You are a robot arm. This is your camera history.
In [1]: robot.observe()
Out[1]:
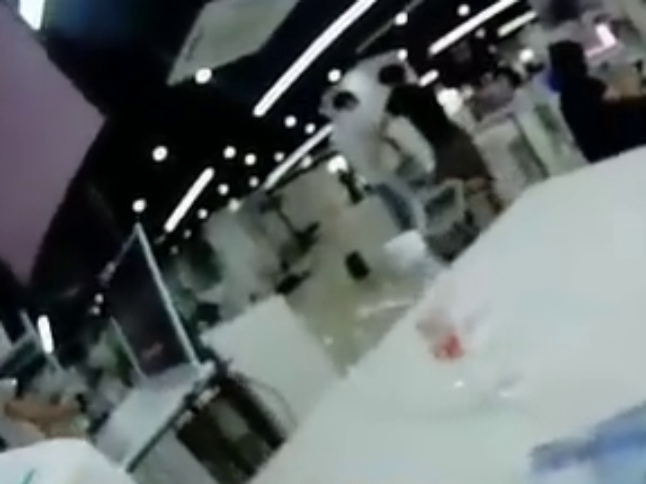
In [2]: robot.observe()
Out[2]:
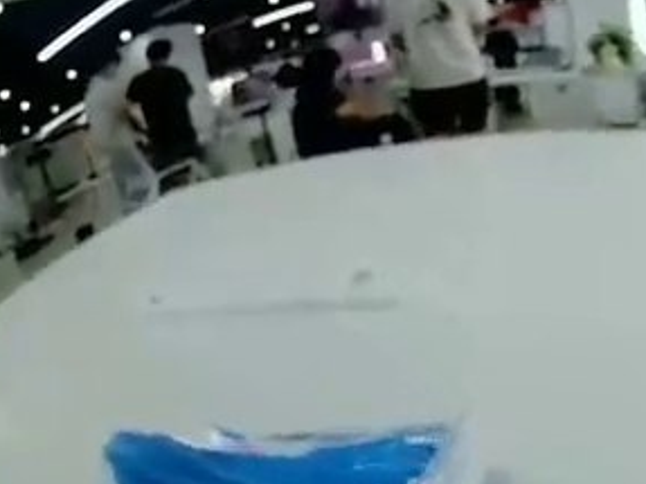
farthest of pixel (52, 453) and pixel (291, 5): Pixel (291, 5)
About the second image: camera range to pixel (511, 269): 0.29 m
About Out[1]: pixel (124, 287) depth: 0.81 m
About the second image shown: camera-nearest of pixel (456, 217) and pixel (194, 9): Pixel (456, 217)
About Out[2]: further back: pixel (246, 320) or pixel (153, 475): Pixel (246, 320)
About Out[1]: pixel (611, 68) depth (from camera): 2.34 m
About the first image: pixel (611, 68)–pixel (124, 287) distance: 2.76 m
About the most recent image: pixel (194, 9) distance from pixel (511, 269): 5.33 m
